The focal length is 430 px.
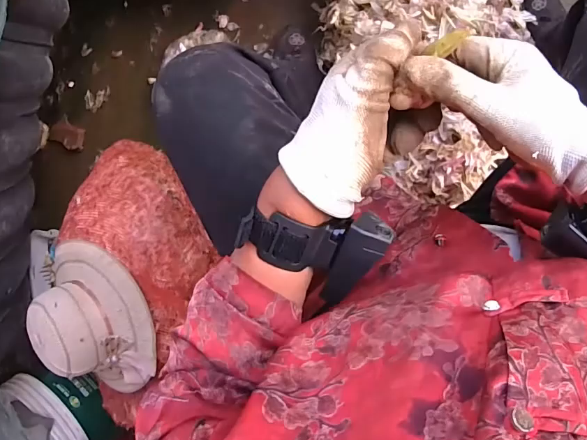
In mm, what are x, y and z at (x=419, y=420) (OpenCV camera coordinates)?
(55, 96, 181)

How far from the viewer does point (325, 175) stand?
0.27 m

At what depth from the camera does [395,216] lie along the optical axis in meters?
0.41

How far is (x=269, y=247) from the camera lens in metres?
0.29

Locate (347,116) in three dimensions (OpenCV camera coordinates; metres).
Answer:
(0.032, -0.062, 0.253)

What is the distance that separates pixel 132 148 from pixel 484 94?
0.77 meters

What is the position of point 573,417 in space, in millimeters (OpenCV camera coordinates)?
(118, 92, 146)

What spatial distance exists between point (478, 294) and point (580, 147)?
111 millimetres

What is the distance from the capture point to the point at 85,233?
0.74 metres

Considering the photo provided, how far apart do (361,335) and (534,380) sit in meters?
0.10

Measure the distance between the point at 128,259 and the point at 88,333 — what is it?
154 millimetres

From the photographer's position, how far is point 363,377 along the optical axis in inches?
8.48

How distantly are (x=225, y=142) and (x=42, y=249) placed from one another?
91.9 centimetres

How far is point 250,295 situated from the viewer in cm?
29.5

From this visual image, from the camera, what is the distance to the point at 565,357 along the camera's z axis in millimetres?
173

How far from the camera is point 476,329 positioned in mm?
220

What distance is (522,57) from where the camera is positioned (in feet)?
0.72
